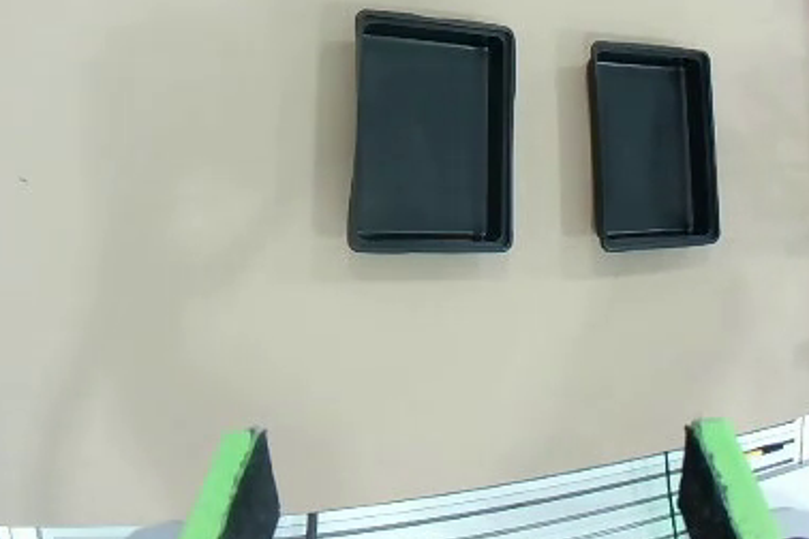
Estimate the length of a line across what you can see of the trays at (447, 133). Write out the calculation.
Real size ~ 13.0 cm
Edge pixels: (355, 132), (511, 134)
Size in the image = sqrt((511 - 355)**2 + (134 - 132)**2) = 156 px
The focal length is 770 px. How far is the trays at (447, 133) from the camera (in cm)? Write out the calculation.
Depth = focal length * real size / size in the image = 770 * 13.0 / 156 = 64.2 cm
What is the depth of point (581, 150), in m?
0.699
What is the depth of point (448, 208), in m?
0.646
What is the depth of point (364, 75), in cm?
60.9
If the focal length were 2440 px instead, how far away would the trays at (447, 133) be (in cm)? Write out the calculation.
Depth = focal length * real size / size in the image = 2440 * 13.0 / 156 = 203.3 cm
